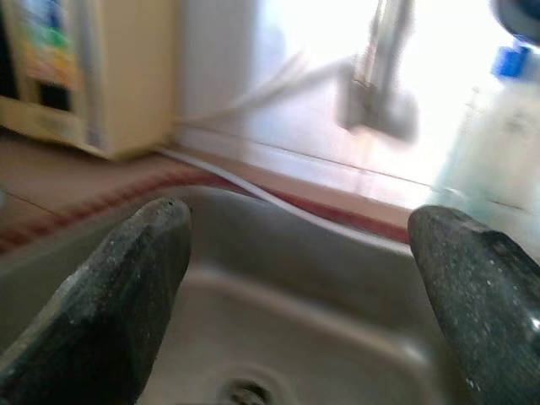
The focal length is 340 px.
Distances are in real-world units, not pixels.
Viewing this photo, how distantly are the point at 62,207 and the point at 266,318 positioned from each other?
0.922 ft

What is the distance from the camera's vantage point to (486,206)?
1.202 ft

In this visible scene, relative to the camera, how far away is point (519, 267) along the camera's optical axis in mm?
65

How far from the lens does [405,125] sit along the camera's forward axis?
1.409ft

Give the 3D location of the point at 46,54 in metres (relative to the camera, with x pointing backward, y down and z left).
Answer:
(-0.405, -0.174, 0.268)

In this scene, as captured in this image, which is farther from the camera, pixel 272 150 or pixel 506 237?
pixel 272 150

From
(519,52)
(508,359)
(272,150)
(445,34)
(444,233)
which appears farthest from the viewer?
(272,150)

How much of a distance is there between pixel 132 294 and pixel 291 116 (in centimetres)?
44.7

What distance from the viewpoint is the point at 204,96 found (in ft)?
1.742

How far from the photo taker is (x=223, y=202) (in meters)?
0.459

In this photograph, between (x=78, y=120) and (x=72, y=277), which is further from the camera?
(x=78, y=120)

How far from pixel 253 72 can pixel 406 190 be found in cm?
27.3

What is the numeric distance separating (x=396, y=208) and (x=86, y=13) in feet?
1.458

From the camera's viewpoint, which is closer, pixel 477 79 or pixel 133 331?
pixel 133 331

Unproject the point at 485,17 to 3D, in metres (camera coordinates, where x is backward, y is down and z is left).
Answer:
(-0.369, -0.201, -0.242)

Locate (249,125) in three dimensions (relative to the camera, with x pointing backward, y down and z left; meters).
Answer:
(-0.514, -0.111, 0.029)

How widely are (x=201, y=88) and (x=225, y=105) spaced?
5.1 cm

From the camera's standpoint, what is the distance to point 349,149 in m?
0.466

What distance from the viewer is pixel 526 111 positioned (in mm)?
328

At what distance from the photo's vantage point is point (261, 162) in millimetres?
525

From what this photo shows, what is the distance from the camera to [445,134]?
41.5 cm

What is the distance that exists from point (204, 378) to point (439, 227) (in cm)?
36.5

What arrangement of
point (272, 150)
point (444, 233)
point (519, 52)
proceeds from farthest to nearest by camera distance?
point (272, 150), point (519, 52), point (444, 233)
